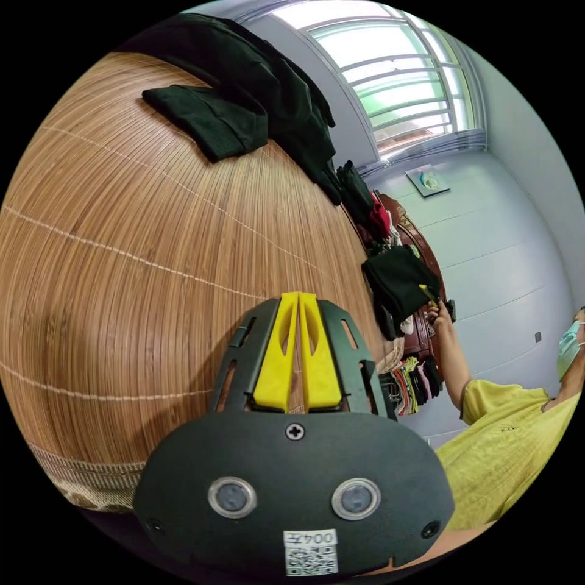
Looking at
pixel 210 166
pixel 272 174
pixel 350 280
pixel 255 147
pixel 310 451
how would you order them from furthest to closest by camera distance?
pixel 350 280, pixel 272 174, pixel 255 147, pixel 210 166, pixel 310 451

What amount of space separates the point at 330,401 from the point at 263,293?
0.115 m

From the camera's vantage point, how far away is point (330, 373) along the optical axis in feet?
0.232

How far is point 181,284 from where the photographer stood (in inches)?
3.74

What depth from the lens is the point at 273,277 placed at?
178mm

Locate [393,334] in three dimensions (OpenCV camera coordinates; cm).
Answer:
(58.5, 21.9, 90.5)

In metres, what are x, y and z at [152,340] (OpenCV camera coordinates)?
(-0.075, 0.023, 0.072)

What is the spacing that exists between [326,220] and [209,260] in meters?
0.396

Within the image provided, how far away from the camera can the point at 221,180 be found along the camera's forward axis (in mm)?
146

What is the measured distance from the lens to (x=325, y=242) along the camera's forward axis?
1.200ft

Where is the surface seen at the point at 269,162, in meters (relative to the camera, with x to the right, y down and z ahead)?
(-0.045, -0.244, 0.255)

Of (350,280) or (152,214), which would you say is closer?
(152,214)

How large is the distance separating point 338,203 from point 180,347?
2.380 ft

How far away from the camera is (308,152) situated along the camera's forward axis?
1.239 feet

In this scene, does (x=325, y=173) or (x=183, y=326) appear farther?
(x=325, y=173)

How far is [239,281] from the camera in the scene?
13.9 cm

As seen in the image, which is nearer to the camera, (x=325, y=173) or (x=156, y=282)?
(x=156, y=282)

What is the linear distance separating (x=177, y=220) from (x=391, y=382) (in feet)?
4.840

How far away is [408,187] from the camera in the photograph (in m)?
1.759

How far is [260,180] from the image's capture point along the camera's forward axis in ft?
0.692

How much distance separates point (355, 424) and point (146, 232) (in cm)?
14.4

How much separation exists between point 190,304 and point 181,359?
34 mm

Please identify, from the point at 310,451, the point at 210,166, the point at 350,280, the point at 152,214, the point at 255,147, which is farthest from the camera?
the point at 350,280
